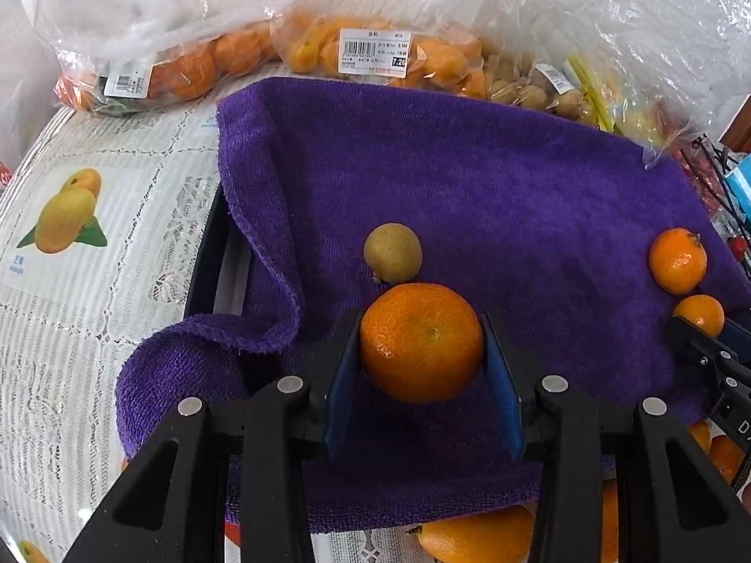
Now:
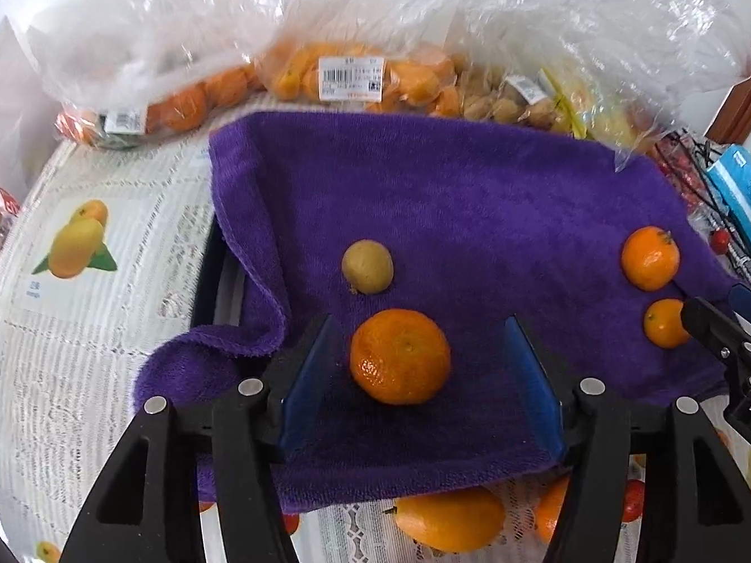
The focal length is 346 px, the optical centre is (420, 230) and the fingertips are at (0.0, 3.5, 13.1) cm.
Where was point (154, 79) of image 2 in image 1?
[163, 35]
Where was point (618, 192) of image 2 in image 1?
[644, 191]
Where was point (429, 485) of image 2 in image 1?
[468, 506]
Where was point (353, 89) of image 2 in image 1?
[375, 64]
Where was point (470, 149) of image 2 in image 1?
[500, 134]
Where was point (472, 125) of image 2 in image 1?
[503, 109]
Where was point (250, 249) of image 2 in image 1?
[259, 226]
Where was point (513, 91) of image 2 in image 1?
[542, 79]
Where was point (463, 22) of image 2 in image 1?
[497, 2]
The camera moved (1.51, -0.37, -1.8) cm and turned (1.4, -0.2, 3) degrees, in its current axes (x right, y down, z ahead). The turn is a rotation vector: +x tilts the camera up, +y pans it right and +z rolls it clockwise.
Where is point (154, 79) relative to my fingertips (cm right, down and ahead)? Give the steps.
In image 1: (163, 35)
Lens distortion: too large to triangulate
Depth by eye ≈ 16.7 cm
Right of the camera ≈ -18.2 cm
Down from the camera ≈ -10.3 cm
From the fingertips = (right, down, depth) − fingertips = (-18.2, -10.3, 16.7) − (0.0, 3.5, 13.1) = (-18.2, -13.8, 3.6) cm
Between the fingers? no
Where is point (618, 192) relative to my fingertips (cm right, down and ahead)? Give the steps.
In image 1: (644, 191)
Lens distortion: too large to triangulate
Depth by eye ≈ 26.2 cm
Right of the camera ≈ 17.0 cm
Down from the camera ≈ -3.2 cm
From the fingertips = (right, down, depth) − fingertips = (17.0, -3.2, 26.2) − (0.0, 3.5, 13.1) = (17.0, -6.7, 13.1) cm
Between the fingers? no
